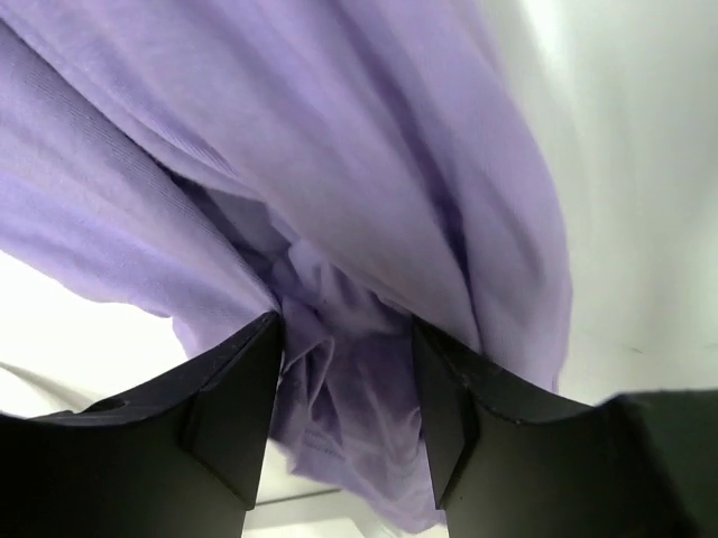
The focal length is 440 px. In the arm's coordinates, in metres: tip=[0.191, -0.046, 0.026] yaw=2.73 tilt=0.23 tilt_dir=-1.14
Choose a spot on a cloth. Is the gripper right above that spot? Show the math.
Cloth: at (218, 163)
Spot straight below the gripper: (345, 323)
Error right in the picture ≈ -0.038 m
Error up in the picture ≈ 0.052 m
Picture right, in the arm's axes = (cos(yaw), sin(yaw)) = (cos(2.73), sin(2.73)) = (-0.916, 0.400)
Picture up, in the arm's axes = (-sin(yaw), cos(yaw)) = (-0.400, -0.916)
Move = error right × picture right + error up × picture up = -0.038 × (-0.916, 0.400) + 0.052 × (-0.400, -0.916) = (0.014, -0.063) m
Target = tip + move = (0.191, -0.046) + (0.014, -0.063) = (0.205, -0.109) m
Distance to move = √(0.014² + (-0.063)²) = 0.065 m
Lined up (within 0.02 m)? 0.065 ≥ 0.02, so no
